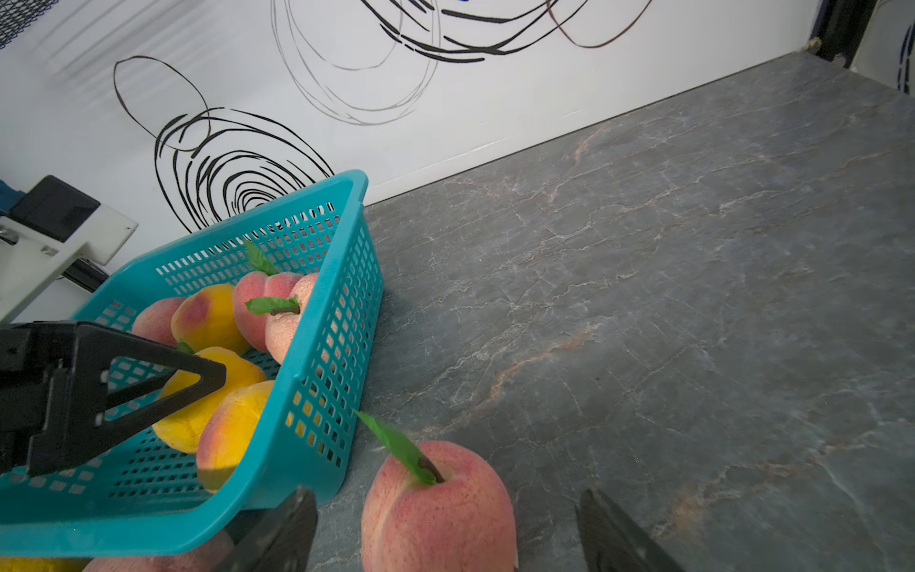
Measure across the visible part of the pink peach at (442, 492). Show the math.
Physical span ≈ 6.5 cm
Edge pixels: (368, 492), (508, 492)
Apparent span = 508 - 368 = 140 px
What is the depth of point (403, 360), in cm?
27.5
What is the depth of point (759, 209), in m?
0.237
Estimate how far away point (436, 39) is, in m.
0.381
